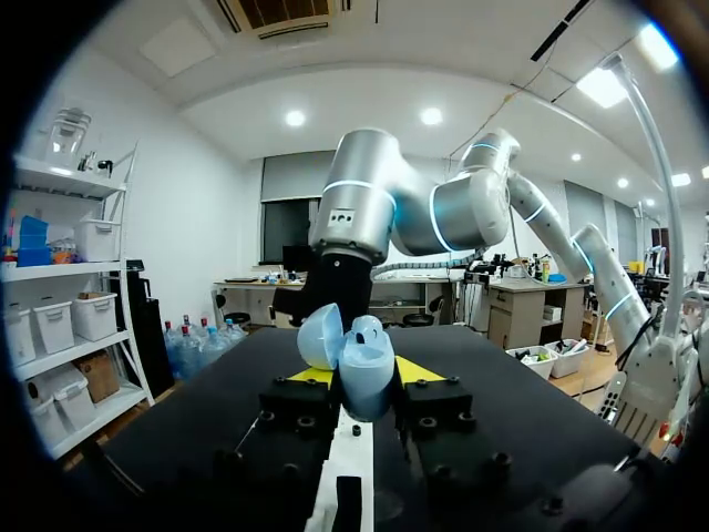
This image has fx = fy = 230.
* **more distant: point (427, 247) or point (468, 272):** point (468, 272)
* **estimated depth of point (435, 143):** 2.60 meters
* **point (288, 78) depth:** 1.34 meters
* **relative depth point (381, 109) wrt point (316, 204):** -1.17 meters
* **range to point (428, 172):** 2.94 meters
